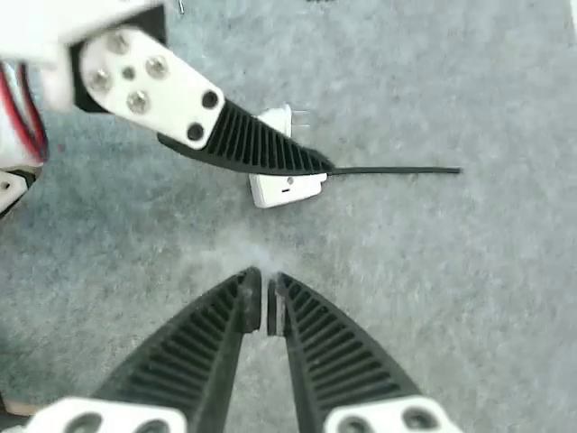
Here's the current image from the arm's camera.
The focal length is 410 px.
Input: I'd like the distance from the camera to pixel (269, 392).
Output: Approx. 307 millimeters.
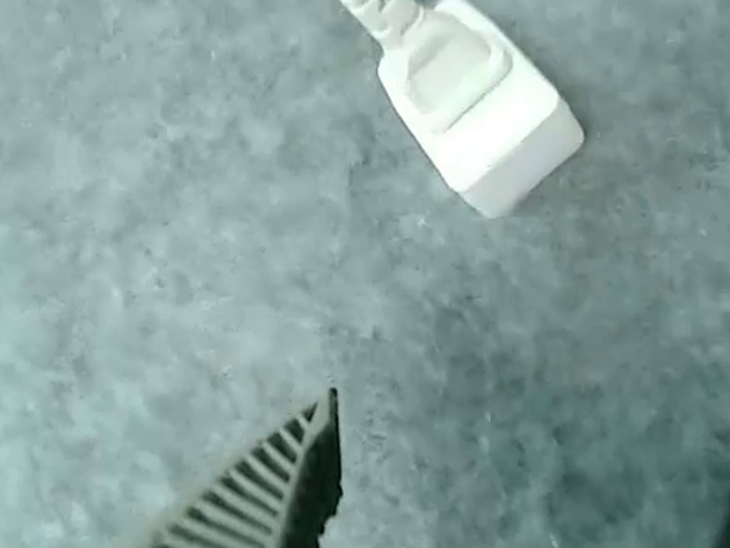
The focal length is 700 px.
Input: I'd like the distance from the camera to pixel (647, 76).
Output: Approx. 148 millimeters.
